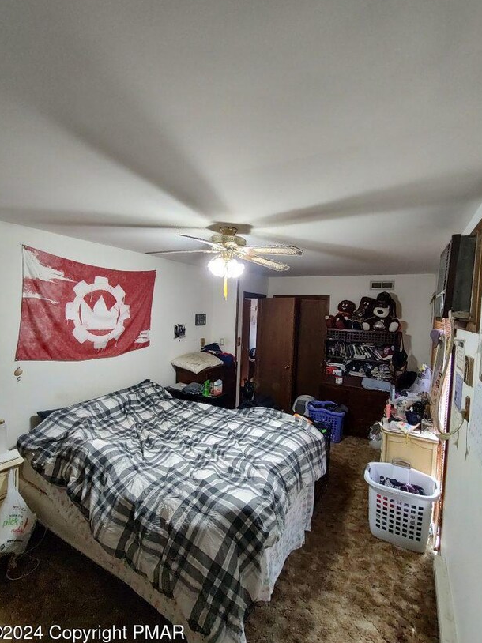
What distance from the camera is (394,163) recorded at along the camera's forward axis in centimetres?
116

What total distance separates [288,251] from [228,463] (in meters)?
1.51

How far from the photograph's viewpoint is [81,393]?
282cm

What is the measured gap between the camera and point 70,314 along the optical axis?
267cm

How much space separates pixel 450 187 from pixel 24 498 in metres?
3.45

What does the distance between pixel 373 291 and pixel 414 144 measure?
3.92 meters

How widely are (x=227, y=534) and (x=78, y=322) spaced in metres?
2.20

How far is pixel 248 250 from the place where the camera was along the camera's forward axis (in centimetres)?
211

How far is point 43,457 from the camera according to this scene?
2117 millimetres

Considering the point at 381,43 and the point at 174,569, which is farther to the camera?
the point at 174,569

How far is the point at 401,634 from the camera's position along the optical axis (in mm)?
1584

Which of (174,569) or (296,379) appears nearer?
(174,569)

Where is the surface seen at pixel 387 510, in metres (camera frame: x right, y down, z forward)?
(1.10, 1.43, 2.22)

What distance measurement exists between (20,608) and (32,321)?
72.8 inches

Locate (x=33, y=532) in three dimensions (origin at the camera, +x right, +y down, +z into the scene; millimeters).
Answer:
(-1560, 1584, 2187)

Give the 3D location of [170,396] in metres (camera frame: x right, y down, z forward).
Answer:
(-0.79, 0.84, 3.28)

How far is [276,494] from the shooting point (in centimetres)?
177

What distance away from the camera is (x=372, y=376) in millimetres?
4222

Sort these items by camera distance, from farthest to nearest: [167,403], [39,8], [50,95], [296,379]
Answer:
[296,379], [167,403], [50,95], [39,8]

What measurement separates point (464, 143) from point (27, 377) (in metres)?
3.05

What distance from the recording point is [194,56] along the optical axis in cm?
71

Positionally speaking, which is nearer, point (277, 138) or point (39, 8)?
point (39, 8)

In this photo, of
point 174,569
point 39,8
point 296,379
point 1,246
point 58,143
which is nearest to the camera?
point 39,8
